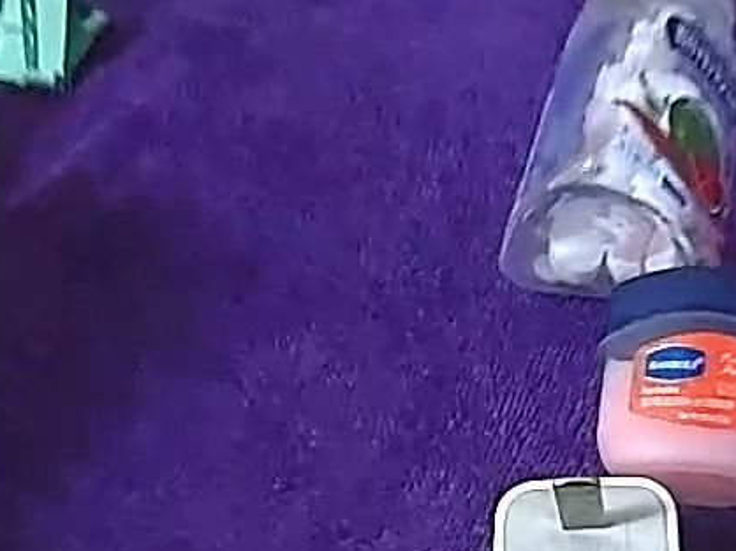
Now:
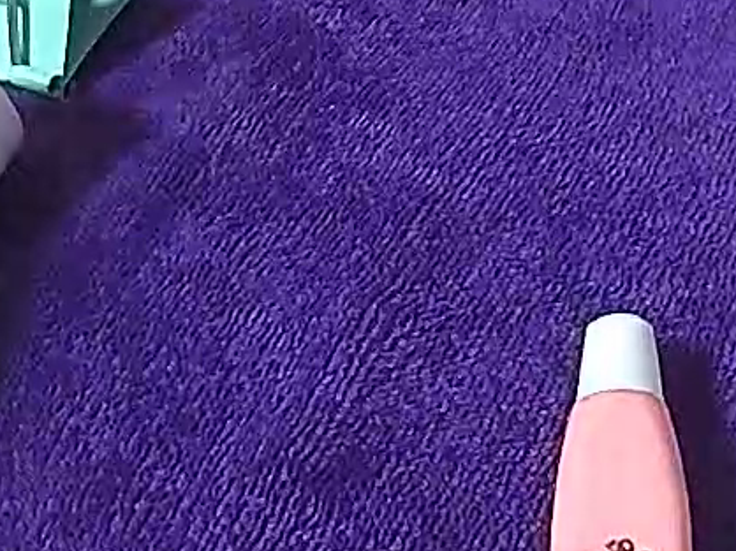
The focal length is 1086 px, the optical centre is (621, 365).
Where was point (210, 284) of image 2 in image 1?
[157, 188]
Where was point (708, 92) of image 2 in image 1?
[482, 37]
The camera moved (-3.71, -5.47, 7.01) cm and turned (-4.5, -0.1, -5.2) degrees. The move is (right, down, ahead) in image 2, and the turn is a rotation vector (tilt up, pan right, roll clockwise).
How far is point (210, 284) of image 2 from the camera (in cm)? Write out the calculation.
Same point in image 1: (157, 188)
Lens distortion: too large to triangulate
Depth: about 15.1 cm
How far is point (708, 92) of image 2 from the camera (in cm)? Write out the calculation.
Same point in image 1: (482, 37)
Lens distortion: too large to triangulate
Depth: about 16.4 cm
